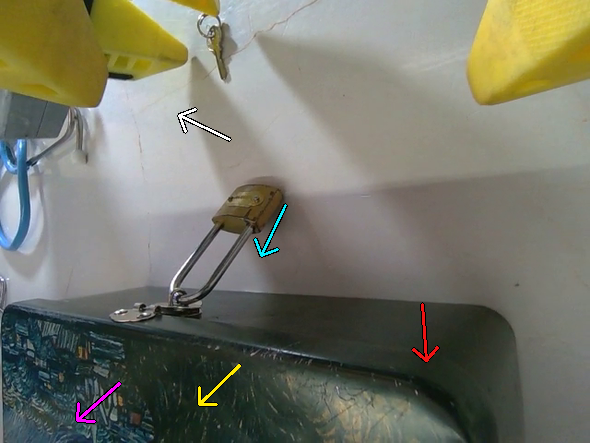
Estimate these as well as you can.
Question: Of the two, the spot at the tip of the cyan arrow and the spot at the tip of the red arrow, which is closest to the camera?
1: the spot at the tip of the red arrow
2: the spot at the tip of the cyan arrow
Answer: 1

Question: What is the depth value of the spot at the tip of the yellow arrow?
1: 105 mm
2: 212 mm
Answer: 1

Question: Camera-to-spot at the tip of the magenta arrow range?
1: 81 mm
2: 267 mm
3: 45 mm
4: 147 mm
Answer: 4

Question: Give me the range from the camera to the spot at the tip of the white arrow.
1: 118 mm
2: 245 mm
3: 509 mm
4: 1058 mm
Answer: 2

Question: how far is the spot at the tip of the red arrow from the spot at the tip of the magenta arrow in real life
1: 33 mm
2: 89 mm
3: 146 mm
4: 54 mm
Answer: 3

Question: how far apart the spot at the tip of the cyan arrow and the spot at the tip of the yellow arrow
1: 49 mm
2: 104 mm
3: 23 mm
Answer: 2

